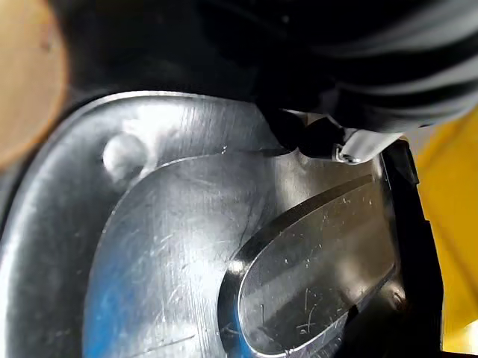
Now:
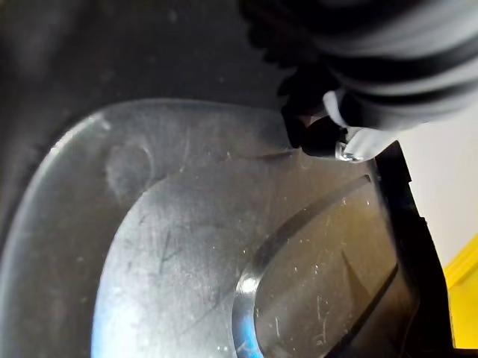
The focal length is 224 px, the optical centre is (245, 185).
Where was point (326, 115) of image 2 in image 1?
on the gripper
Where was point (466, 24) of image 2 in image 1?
on the gripper
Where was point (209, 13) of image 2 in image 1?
out of view
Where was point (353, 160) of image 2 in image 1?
on the gripper
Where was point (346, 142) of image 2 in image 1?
on the gripper
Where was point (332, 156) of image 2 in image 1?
on the gripper
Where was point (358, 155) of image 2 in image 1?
on the gripper
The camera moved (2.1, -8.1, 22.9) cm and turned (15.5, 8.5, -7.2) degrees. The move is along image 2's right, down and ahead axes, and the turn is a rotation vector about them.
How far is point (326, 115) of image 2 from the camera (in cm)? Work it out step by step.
Match in image 1: it moves with the camera, so can't triangulate
Depth by eye ≈ 9.8 cm
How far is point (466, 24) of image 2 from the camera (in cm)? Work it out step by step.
Match in image 1: it moves with the camera, so can't triangulate
Depth by eye ≈ 5.7 cm
